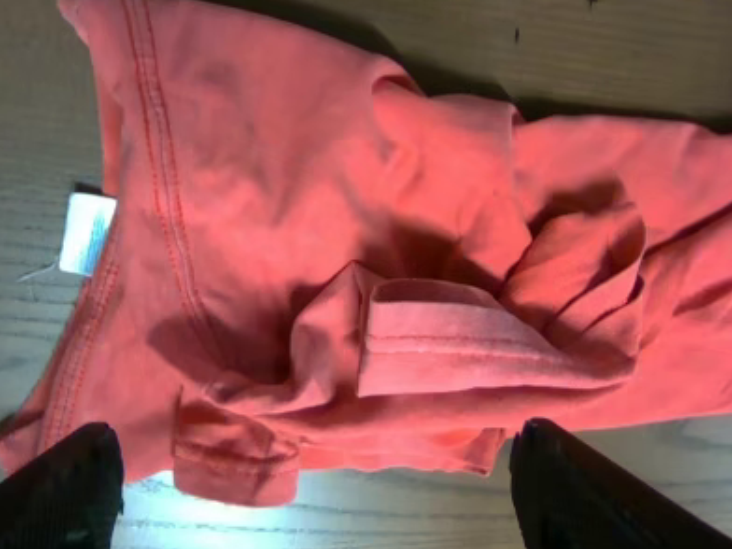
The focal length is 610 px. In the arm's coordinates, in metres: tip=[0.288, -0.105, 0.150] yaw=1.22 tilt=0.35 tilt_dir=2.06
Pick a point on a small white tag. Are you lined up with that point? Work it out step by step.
Small white tag: pixel (92, 208)
Going straight down, the gripper lands at: (225, 254)
Gap right in the picture ≈ -0.049 m
Gap up in the picture ≈ 0.016 m
Picture right, in the arm's axes = (cos(yaw), sin(yaw)) = (cos(1.22), sin(1.22)) = (0.344, 0.939)
Picture up, in the arm's axes = (-sin(yaw), cos(yaw)) = (-0.939, 0.344)
Move = gap right × picture right + gap up × picture up = -0.049 × (0.344, 0.939) + 0.016 × (-0.939, 0.344) = (-0.032, -0.041) m
New position = tip + move = (0.288, -0.105) + (-0.032, -0.041) = (0.256, -0.146) m
Length of the move = √((-0.032)² + (-0.041)²) = 0.052 m
Lined up (within 0.02 m)? 0.052 ≥ 0.02, so no
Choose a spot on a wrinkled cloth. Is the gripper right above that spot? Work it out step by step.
Wrinkled cloth: pixel (411, 271)
Going straight down, the gripper lands at: (225, 254)
Gap right in the picture ≈ 0.076 m
Gap up in the picture ≈ -0.010 m
Picture right, in the arm's axes = (cos(yaw), sin(yaw)) = (cos(1.22), sin(1.22)) = (0.344, 0.939)
Picture up, in the arm's axes = (-sin(yaw), cos(yaw)) = (-0.939, 0.344)
Move = gap right × picture right + gap up × picture up = 0.076 × (0.344, 0.939) + (-0.010) × (-0.939, 0.344) = (0.036, 0.068) m
New position = tip + move = (0.288, -0.105) + (0.036, 0.068) = (0.324, -0.037) m
Length of the move = √(0.036² + 0.068²) = 0.077 m
Lined up (within 0.02 m)? 0.077 ≥ 0.02, so no
